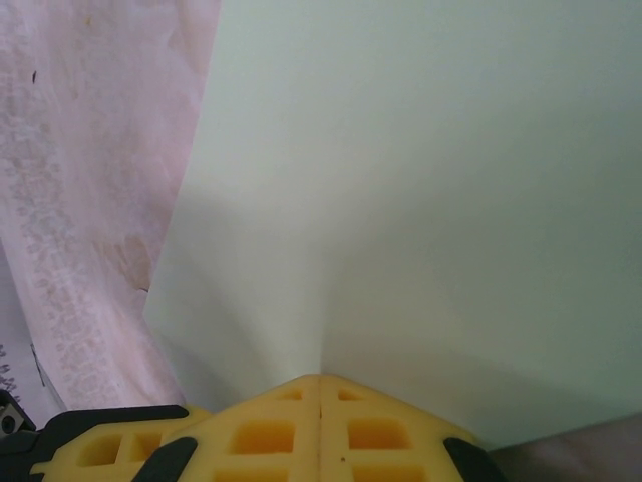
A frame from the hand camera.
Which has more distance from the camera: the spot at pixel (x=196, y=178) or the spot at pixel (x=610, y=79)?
Farther: the spot at pixel (x=196, y=178)
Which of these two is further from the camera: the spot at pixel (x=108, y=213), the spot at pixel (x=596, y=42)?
Looks like the spot at pixel (x=108, y=213).
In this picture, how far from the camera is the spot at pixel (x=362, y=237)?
Around 0.074 m.
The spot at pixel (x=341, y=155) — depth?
0.073 m, roughly.
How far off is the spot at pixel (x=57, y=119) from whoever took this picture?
The depth is 0.193 m.
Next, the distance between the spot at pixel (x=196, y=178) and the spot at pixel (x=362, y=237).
Around 0.060 m, point to point.
